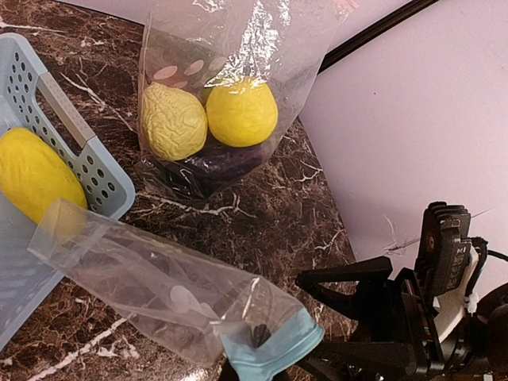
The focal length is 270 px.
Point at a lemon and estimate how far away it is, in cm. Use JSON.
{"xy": [242, 113], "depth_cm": 25.2}
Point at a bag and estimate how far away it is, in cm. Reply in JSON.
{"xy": [228, 67], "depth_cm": 20.1}
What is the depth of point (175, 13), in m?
0.146
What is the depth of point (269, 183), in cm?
51.4
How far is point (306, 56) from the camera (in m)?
0.256
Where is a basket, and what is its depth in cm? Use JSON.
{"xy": [27, 281], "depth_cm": 17.5}
